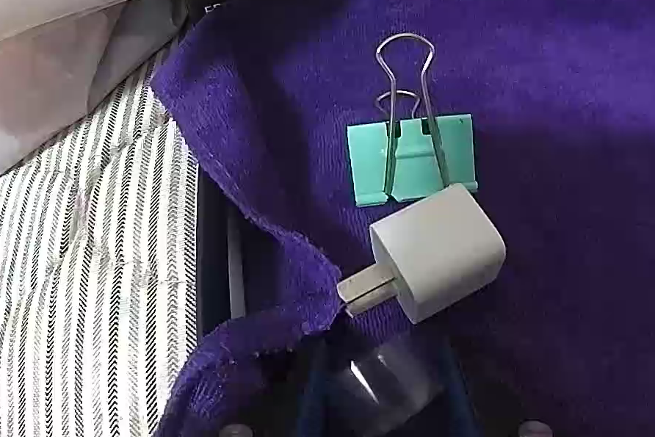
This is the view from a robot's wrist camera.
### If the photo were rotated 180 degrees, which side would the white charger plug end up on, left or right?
Left.

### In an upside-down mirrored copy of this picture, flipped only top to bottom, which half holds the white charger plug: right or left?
Right.

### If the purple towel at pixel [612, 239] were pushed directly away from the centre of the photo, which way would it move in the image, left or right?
Right.

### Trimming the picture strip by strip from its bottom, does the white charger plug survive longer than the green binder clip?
No.

